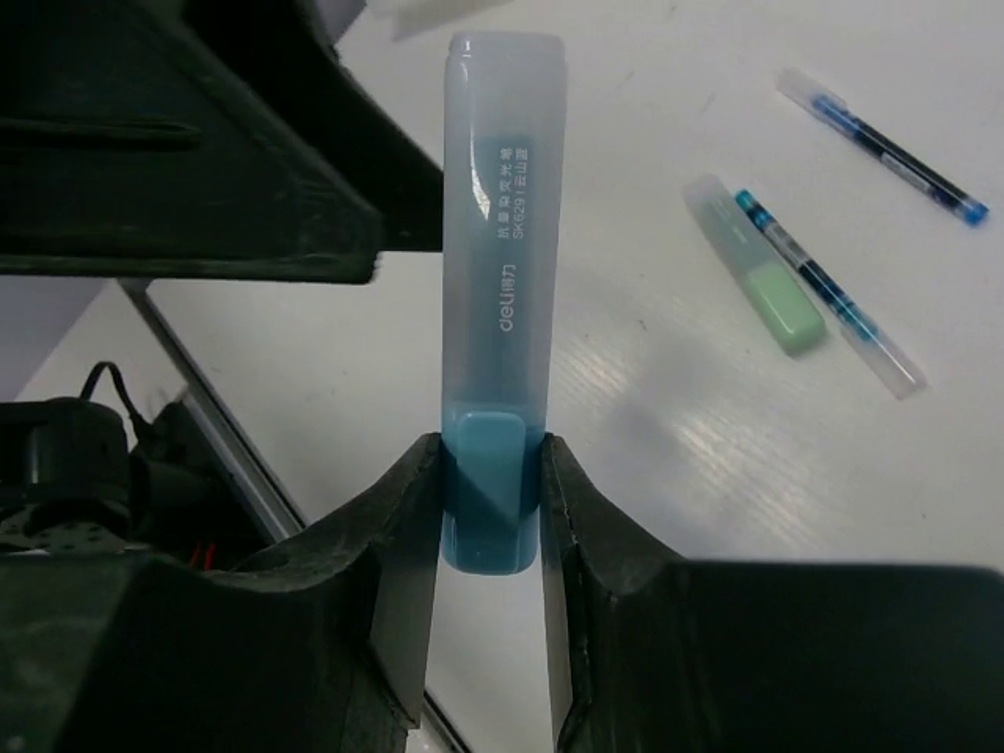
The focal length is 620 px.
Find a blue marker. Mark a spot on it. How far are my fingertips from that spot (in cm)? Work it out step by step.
Where the fingertips would meet: at (491, 451), depth ≈ 14.9 cm
Blue marker: at (499, 236), depth ≈ 11.9 cm
Forward = object depth - fingertip depth = 11.9 - 14.9 = -3.0 cm
Right of the fingertips ≈ 0.3 cm
Down from the fingertips ≈ -4.5 cm
Straight-line distance = √(forward² + right² + down²) = √((-3.0)² + 0.3² + (-4.5)²) = 5.4 cm
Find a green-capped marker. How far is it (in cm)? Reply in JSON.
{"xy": [756, 267], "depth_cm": 32.6}
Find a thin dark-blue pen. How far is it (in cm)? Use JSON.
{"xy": [824, 286], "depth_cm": 31.4}
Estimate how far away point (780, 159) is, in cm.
35.3
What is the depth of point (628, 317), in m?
0.36
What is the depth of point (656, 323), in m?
0.35
